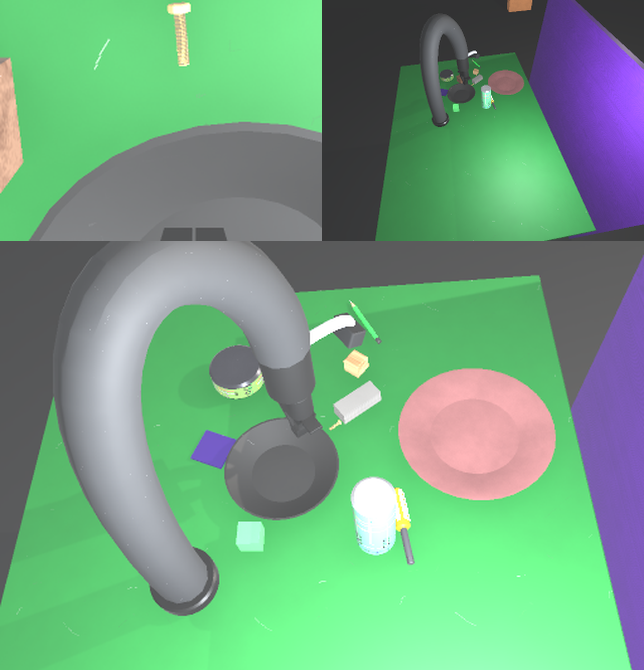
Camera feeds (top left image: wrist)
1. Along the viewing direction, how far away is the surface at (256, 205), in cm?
It's 19.7 centimetres away.
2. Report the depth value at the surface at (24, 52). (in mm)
188 millimetres or so.
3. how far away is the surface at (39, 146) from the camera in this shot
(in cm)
Approximately 19.8 centimetres.
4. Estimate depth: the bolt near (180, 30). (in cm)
Roughly 17.8 centimetres.
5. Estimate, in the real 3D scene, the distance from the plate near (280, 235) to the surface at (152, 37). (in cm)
Looks like 8.7 centimetres.
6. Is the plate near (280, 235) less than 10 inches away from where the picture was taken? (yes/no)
Yes.
